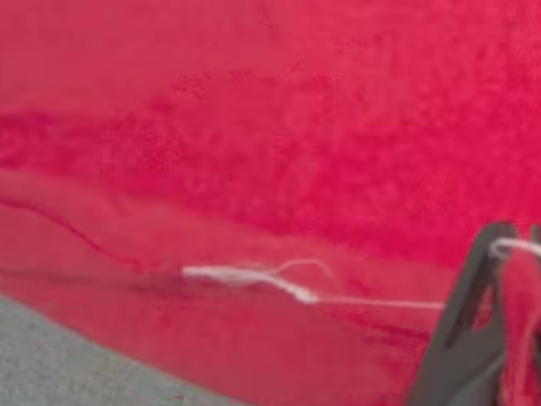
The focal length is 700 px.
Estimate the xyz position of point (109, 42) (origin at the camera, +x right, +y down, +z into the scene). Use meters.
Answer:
(-0.045, -0.047, 0.226)

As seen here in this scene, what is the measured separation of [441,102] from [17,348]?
0.141 metres

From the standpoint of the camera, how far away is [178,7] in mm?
219

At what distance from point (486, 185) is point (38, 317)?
136 millimetres

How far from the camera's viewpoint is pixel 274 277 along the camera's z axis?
0.173m

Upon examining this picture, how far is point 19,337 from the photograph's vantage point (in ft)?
0.750

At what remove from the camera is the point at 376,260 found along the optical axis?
16.7cm

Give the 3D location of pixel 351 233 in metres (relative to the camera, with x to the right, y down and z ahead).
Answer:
(0.019, 0.008, 0.173)

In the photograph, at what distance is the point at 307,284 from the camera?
16.9 centimetres

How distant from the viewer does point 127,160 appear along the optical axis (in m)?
0.208

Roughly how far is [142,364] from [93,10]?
10.7cm

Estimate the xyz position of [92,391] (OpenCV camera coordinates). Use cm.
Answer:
(-4.5, 5.0, 21.1)

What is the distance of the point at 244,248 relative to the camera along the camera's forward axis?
7.13 inches

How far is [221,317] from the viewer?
0.180 metres

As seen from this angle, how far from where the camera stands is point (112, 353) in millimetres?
210
